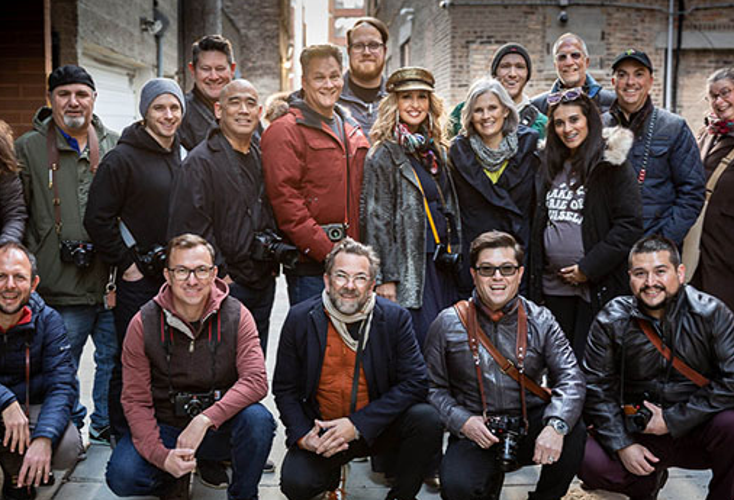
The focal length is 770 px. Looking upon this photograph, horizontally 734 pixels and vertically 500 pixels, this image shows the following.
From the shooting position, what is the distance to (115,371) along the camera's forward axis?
12.1ft

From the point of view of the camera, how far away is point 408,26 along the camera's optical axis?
692 inches

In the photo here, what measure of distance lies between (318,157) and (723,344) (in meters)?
1.96

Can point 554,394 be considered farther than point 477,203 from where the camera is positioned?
No

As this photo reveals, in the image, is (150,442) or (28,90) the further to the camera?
(28,90)

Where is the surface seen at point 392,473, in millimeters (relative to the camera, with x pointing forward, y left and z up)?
(3508, -114, -1014)

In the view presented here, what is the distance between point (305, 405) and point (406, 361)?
49cm

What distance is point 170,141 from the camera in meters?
3.86

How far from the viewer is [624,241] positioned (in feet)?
12.4

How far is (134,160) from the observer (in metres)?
3.70

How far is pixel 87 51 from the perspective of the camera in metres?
8.08

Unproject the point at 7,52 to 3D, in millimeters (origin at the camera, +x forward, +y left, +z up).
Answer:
(6101, 2915, 1603)

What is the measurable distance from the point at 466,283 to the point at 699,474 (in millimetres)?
1447

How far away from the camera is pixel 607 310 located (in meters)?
3.37

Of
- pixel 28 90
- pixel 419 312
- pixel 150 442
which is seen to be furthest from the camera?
pixel 28 90

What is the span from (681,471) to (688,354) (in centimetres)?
92

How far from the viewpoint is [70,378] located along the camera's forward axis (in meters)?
3.33

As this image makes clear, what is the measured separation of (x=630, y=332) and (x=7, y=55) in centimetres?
527

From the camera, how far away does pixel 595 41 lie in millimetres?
12733

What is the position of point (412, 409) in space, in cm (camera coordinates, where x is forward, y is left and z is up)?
(334, -20, -69)

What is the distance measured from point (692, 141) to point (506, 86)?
1106mm

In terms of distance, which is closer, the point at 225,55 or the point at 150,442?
the point at 150,442

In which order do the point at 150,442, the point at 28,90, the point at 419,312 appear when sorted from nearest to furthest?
the point at 150,442 < the point at 419,312 < the point at 28,90
